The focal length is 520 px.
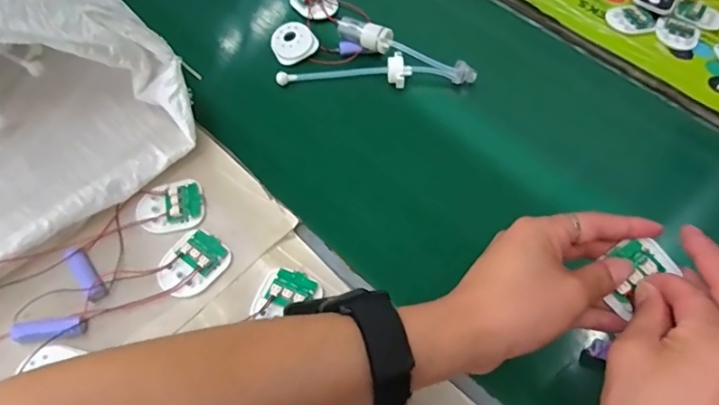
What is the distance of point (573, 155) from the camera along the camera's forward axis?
62.1cm

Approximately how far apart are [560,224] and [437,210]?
0.319 m

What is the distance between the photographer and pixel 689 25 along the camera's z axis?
63.4 cm

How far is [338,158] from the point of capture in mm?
596

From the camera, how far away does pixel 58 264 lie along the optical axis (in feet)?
1.402

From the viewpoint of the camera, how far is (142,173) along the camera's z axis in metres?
0.457

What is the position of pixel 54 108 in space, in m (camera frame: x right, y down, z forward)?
(-0.303, -0.094, 0.526)

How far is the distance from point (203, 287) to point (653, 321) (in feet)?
1.067

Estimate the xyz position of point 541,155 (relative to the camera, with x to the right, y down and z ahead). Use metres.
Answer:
(0.221, -0.058, 0.624)

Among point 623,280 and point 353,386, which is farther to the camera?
point 623,280

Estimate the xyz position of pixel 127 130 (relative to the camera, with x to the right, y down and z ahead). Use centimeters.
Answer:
(-23.2, -7.2, 52.7)

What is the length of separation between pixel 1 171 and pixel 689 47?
2.486ft

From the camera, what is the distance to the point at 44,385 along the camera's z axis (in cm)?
22.3

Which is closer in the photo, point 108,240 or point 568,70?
point 108,240

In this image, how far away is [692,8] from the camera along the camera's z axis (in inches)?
25.64

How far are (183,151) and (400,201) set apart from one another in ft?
0.859

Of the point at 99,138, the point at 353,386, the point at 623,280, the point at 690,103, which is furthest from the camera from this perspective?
the point at 690,103

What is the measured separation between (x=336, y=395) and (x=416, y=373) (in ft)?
0.152

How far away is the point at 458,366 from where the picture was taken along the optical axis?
0.284 m

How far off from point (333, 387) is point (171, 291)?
0.220m

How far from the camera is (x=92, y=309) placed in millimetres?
417

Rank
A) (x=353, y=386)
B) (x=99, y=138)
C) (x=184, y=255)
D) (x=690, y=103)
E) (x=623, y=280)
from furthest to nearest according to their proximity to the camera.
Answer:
(x=690, y=103)
(x=99, y=138)
(x=184, y=255)
(x=623, y=280)
(x=353, y=386)
